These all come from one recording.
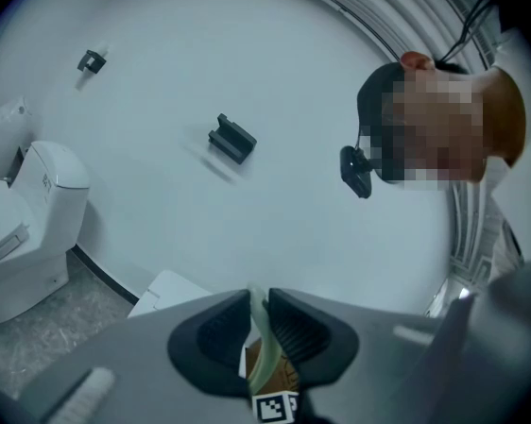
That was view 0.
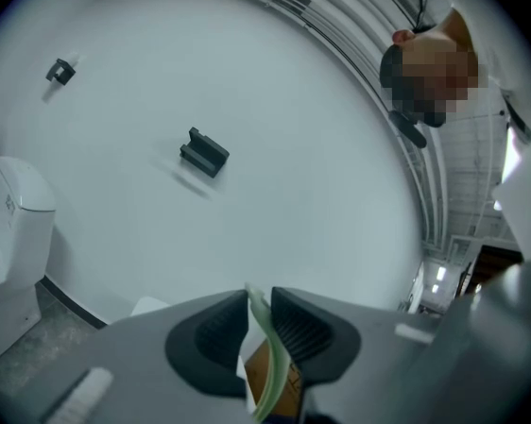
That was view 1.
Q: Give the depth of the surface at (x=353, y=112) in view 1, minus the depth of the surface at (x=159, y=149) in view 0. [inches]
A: 17.5
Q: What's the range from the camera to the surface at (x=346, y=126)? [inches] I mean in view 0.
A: 25.9
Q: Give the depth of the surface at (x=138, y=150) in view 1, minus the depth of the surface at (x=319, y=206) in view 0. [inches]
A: -9.7
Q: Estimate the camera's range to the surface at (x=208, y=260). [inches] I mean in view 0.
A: 24.4
